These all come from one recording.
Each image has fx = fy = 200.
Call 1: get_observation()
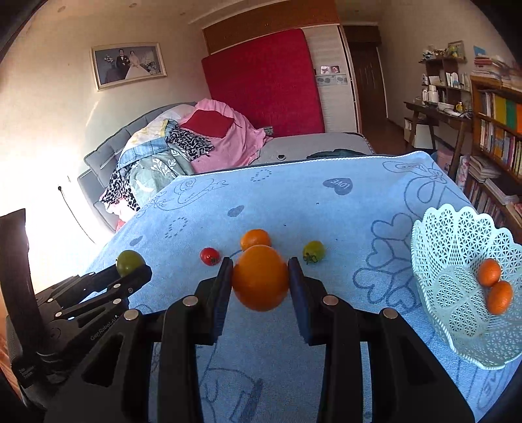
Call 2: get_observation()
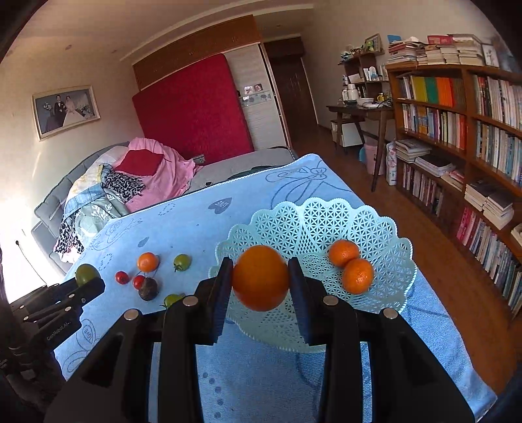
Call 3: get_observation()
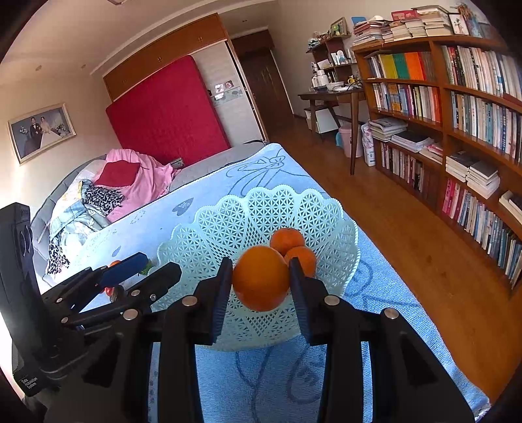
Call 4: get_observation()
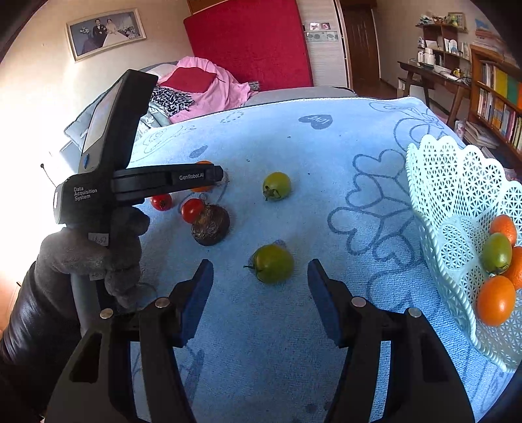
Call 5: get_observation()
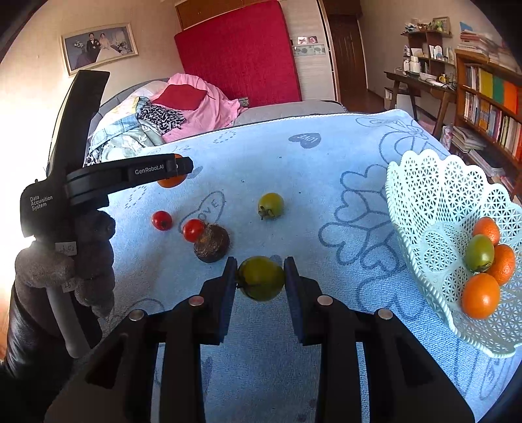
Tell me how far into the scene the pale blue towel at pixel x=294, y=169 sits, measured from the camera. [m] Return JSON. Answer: {"value_m": 0.28}
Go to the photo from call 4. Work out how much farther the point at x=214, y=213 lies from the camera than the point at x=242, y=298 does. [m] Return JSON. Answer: {"value_m": 0.03}
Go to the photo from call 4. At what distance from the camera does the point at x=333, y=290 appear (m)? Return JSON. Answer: {"value_m": 0.08}
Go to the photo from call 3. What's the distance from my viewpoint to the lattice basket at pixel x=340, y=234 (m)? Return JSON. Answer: {"value_m": 0.19}
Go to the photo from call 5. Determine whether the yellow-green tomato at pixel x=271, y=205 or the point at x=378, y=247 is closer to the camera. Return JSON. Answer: {"value": "point at x=378, y=247"}
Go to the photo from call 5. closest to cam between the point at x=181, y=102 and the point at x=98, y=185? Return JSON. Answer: {"value": "point at x=98, y=185"}
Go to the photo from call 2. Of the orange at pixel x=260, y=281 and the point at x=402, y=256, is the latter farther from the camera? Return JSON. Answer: {"value": true}
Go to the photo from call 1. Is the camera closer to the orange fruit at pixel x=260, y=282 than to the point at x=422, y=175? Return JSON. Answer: {"value": true}
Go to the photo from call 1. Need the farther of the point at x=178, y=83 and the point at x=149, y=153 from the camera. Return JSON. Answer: {"value": "point at x=178, y=83"}
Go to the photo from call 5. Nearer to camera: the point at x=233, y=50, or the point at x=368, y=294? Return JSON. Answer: {"value": "point at x=368, y=294"}
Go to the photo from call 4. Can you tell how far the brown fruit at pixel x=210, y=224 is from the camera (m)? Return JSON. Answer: {"value_m": 0.17}
